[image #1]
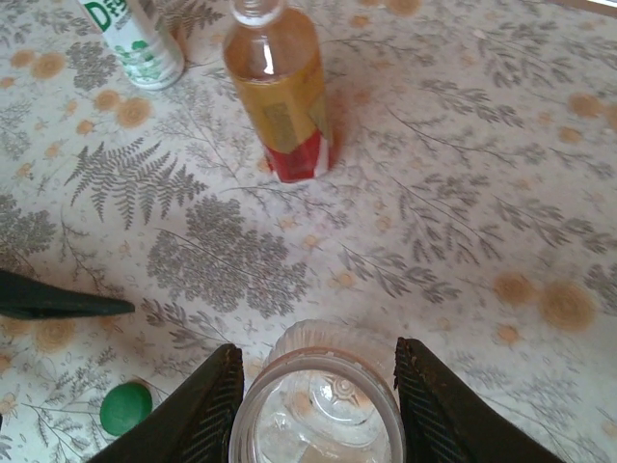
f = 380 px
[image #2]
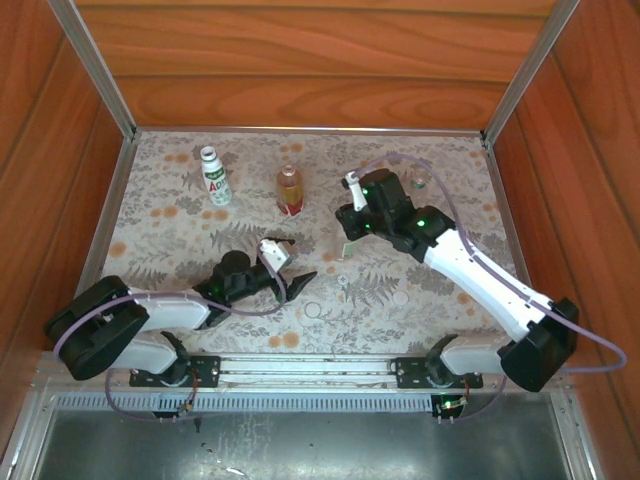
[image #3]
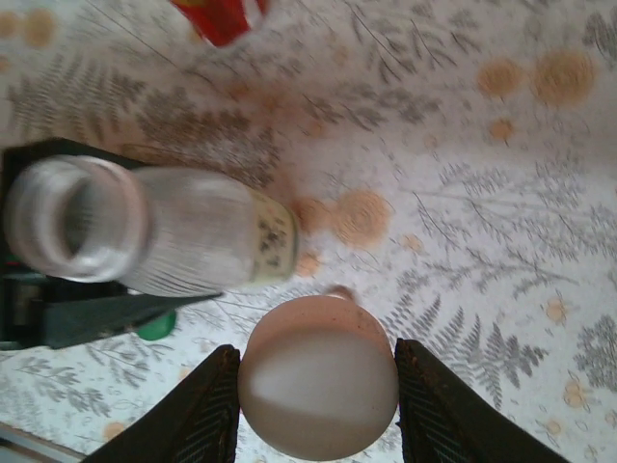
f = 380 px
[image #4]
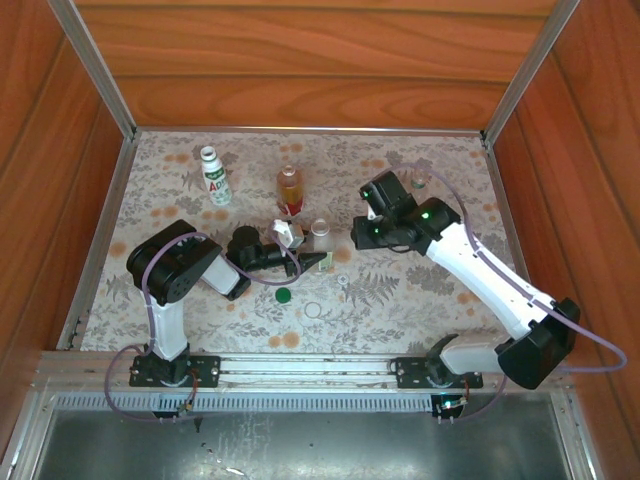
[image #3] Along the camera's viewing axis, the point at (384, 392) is 8.9 centimeters out.
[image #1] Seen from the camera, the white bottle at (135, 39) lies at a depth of 35.6 centimeters.
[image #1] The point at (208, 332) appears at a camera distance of 32.4 centimeters.
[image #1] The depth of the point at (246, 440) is 8.8 centimeters.
